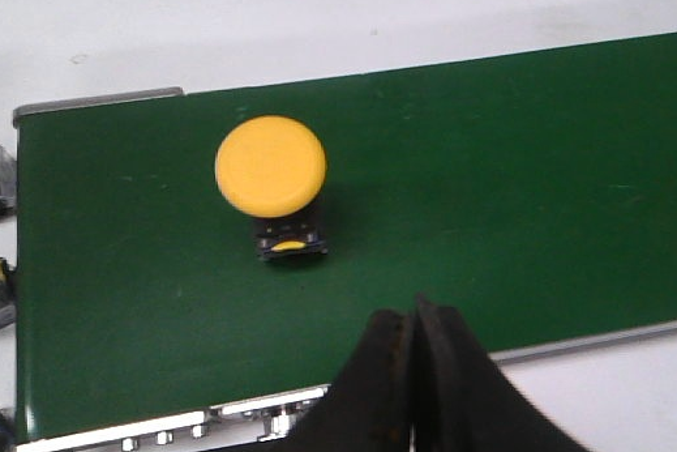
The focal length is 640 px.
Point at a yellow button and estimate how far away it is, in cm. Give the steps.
Pixel: (271, 158)
Edge pixels: (215, 167), (325, 167)
Size in pixels = 325 − 215 = 110 px
Real size ≈ 3.9 cm
Depth = focal length × real size ÷ size in pixels = 640 × 3.9 ÷ 110 = 22.7 cm
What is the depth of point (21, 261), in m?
0.282
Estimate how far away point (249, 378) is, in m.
0.272
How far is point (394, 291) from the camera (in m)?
0.289
